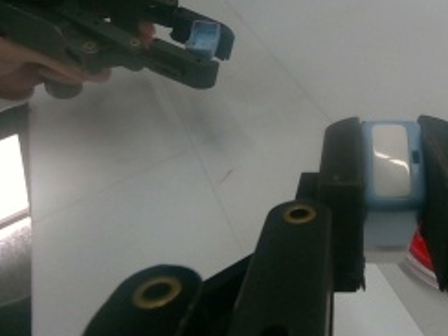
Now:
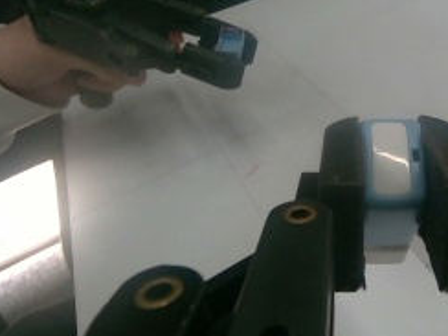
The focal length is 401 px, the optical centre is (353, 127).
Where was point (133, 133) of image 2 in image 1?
[103, 125]
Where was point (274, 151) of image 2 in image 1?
[249, 155]
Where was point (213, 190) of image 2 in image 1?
[184, 196]
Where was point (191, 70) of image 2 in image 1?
[160, 68]
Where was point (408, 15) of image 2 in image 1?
[400, 5]
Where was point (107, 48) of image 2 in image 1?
[64, 46]
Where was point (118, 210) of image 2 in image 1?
[82, 213]
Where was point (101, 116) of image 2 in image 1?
[71, 105]
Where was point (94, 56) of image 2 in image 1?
[51, 52]
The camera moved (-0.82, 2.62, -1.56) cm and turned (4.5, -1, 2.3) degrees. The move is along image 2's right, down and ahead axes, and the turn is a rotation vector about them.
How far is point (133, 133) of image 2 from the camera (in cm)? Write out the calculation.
Same point in image 1: (103, 125)
Lens distortion: small
Corrected for the turn = (103, 125) rotated by (-4.5, 1, -2.3) degrees = (112, 166)
Disparity in y = 166 - 133 = 33 px
Pixels from centre = 166 - 127 = 39 px
Depth = (focal length * move down - pixels from centre * move ahead) / disparity = (401 * 2.62 - 39 * (-1.56)) / 33 = (1050.62 - (-60.84)) / 33 = 1111.46 / 33 = 33.7 cm
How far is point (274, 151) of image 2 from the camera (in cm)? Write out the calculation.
Same point in image 1: (249, 155)
Lens distortion: small
Corrected for the turn = (249, 155) rotated by (-4.5, 1, -2.3) degrees = (257, 191)
Disparity in y = 191 - 151 = 40 px
Pixels from centre = 191 - 127 = 64 px
Depth = (focal length * move down - pixels from centre * move ahead) / disparity = (401 * 2.62 - 64 * (-1.56)) / 40 = (1050.62 - (-99.84)) / 40 = 1150.46 / 40 = 28.8 cm
